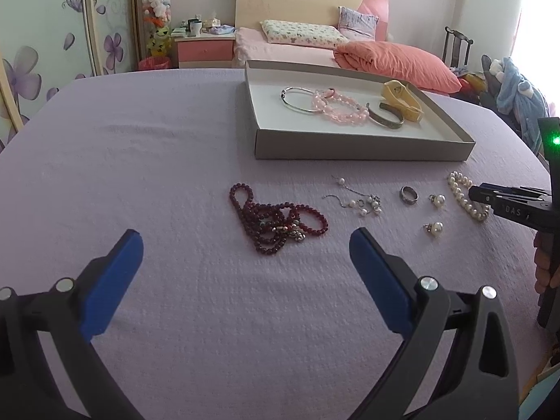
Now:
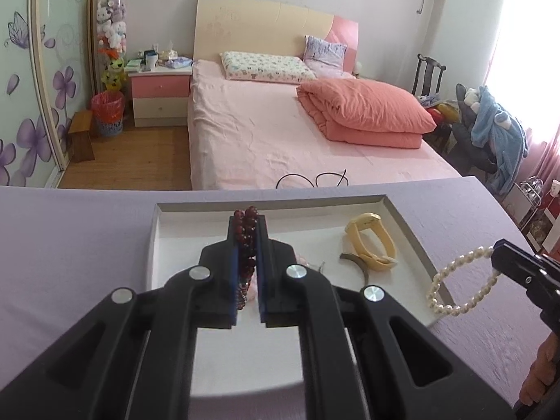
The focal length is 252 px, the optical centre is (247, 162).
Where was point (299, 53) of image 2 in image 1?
[334, 23]
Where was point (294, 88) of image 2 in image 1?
[331, 51]
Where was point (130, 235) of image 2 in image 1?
[224, 84]
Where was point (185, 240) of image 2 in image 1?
[271, 86]
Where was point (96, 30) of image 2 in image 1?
[141, 2]
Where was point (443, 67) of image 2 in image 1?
[470, 41]
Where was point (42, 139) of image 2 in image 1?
hidden
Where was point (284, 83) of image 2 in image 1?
[321, 48]
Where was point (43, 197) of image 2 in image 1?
[141, 74]
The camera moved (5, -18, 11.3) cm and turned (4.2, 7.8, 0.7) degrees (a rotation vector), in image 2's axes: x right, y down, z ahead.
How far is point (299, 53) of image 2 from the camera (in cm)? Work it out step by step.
Same point in image 1: (334, 23)
Lens distortion: too large to triangulate
Depth ≈ 201.2 cm
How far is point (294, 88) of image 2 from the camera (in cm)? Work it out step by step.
Same point in image 1: (331, 51)
Lens distortion: too large to triangulate
Depth ≈ 165.9 cm
